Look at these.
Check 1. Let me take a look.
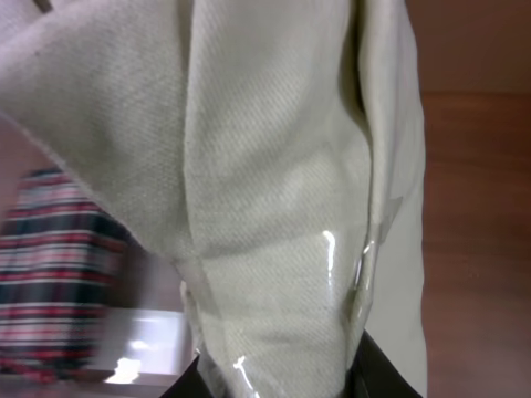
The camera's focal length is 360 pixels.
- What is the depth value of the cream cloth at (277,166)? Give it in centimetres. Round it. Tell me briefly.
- Estimated at 7 cm.
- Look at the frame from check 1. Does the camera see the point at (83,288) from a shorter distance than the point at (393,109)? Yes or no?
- no
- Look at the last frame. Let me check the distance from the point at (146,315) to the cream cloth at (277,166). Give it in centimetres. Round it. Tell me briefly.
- My estimate is 41 cm.
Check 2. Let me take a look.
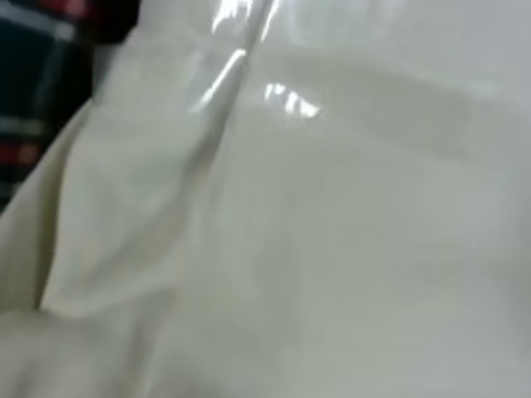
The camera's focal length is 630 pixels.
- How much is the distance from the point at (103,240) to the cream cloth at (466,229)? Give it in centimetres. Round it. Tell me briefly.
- Around 7 cm, point to point.
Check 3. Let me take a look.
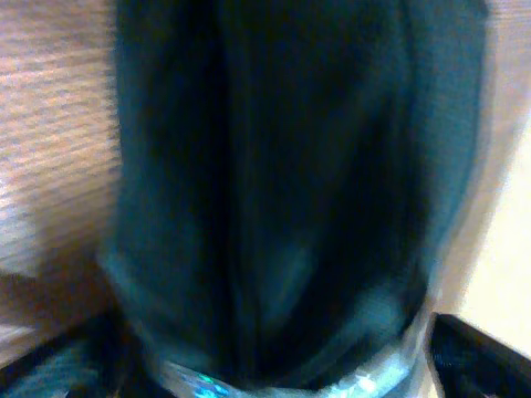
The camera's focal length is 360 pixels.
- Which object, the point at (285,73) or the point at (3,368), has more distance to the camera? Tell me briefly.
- The point at (285,73), it's more distant.
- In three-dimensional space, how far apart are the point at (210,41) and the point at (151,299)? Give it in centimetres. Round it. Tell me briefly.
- Looks like 7 cm.
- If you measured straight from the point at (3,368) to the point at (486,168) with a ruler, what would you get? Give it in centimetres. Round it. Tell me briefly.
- Best guess: 28 cm.
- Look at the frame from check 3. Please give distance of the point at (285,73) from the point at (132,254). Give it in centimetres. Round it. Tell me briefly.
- Best guess: 6 cm.
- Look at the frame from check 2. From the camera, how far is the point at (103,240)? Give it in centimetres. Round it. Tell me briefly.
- Somewhere near 13 cm.
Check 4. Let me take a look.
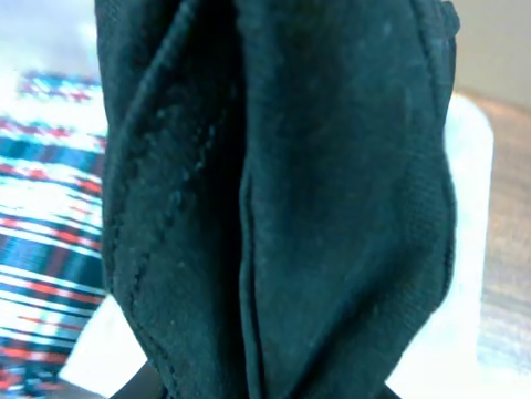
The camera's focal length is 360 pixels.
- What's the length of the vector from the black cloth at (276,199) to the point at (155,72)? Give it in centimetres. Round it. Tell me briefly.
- Roughly 3 cm.
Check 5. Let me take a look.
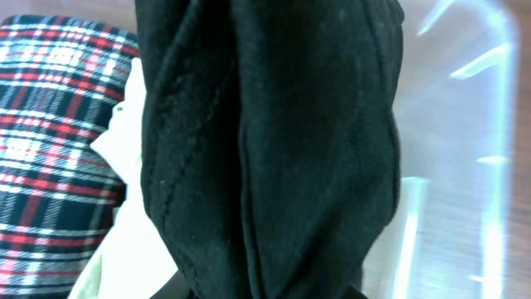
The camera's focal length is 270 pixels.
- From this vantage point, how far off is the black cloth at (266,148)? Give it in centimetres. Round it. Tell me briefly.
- The black cloth at (266,148) sits about 6 cm away.
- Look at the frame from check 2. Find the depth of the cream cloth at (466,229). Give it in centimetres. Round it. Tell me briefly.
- The depth is 12 cm.
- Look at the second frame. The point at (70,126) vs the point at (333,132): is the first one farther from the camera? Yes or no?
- yes
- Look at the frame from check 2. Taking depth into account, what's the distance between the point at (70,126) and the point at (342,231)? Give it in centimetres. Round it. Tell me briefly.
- About 7 cm, straight-line.
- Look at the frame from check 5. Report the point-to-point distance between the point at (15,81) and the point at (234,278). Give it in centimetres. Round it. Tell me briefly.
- About 24 cm, straight-line.
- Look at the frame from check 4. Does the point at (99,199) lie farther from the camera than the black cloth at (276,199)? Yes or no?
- yes
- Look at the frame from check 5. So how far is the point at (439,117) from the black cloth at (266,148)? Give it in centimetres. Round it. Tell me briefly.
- It's about 28 cm.
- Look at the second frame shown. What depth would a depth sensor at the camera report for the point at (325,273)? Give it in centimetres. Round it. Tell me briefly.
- Roughly 12 cm from the viewpoint.
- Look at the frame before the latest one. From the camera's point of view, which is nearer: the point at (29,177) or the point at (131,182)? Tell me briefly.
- That's the point at (131,182).
